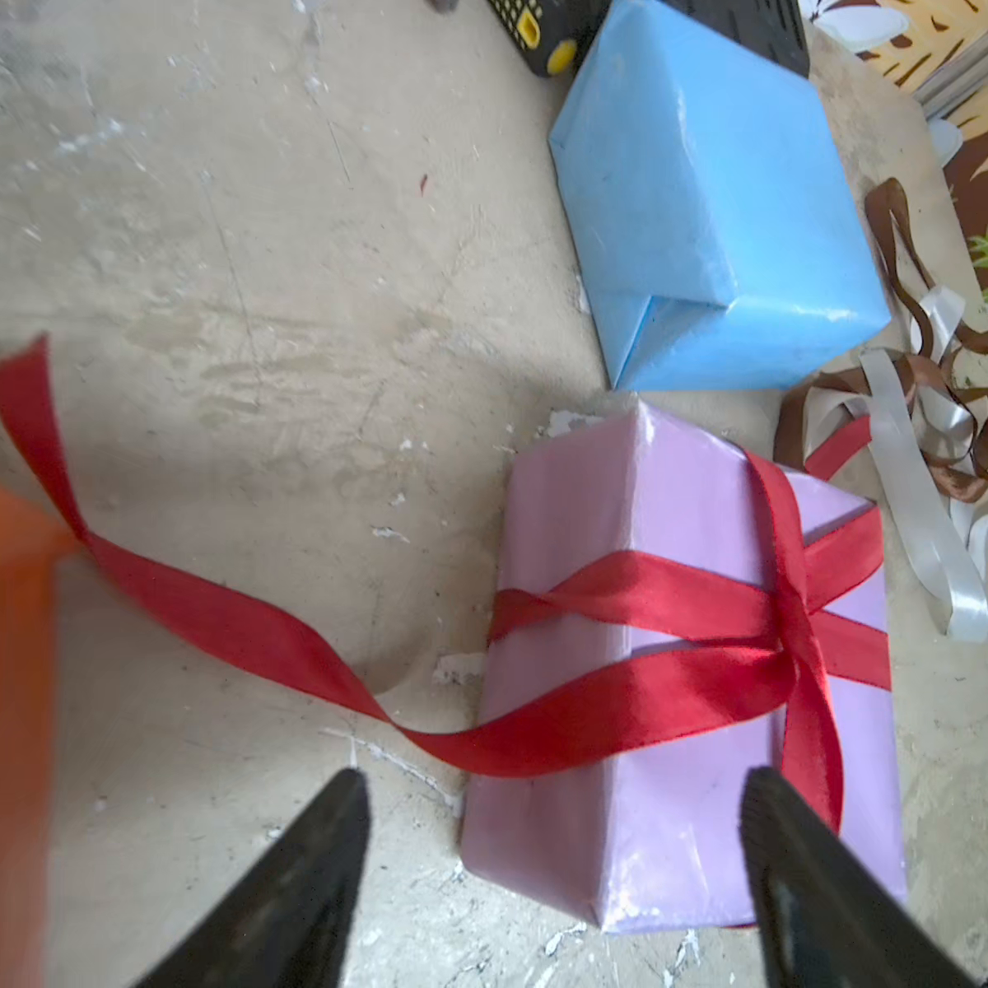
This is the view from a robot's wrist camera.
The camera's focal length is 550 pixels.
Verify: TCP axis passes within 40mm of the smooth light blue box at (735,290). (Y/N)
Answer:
N
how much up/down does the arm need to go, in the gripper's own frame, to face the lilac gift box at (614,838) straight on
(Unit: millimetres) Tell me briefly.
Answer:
41mm down.
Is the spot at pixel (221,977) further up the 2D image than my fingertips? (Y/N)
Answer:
N.
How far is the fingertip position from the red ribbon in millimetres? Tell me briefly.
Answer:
I'd put it at 84mm.
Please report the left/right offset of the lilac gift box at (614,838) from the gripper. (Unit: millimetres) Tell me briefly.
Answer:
Estimate: 12mm right.
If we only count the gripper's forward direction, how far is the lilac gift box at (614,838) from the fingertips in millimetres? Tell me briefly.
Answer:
About 20mm, forward only.
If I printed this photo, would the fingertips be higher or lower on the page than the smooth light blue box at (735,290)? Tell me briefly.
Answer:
The fingertips are lower in the photo.
